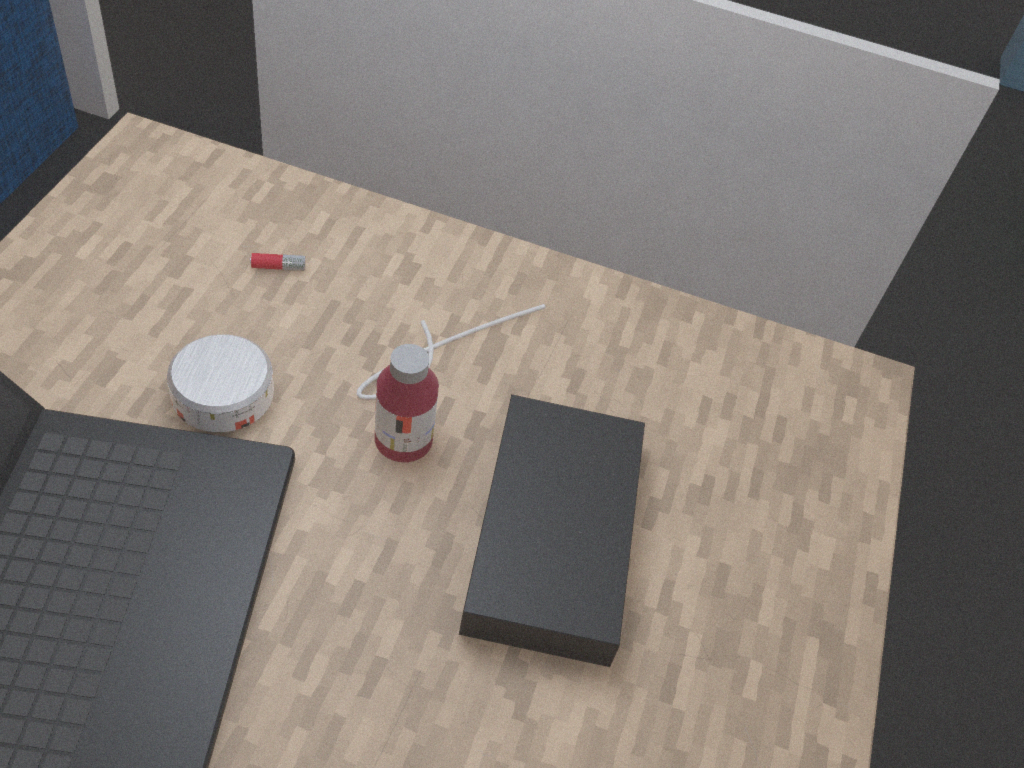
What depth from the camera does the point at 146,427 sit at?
0.874 meters

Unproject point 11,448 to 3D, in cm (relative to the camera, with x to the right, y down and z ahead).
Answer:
(-39.0, 5.0, 83.7)

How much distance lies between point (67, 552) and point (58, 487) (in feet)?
0.194

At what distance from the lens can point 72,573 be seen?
0.785m

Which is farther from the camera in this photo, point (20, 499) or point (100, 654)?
point (20, 499)

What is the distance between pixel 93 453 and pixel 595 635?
0.419 meters

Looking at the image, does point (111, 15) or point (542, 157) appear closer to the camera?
point (542, 157)

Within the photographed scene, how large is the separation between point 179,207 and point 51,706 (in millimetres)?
514

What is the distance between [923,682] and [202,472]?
4.703 ft

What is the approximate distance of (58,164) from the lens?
237.4 cm

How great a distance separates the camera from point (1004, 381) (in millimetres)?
2313

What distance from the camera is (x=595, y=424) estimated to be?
2.955 ft

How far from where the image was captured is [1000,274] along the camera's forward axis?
2.535m

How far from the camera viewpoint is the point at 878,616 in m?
0.861

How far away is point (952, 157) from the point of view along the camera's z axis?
120.2 cm

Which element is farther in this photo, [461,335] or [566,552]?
[461,335]

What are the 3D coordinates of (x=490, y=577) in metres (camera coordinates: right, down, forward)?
(-0.016, 0.144, 0.797)

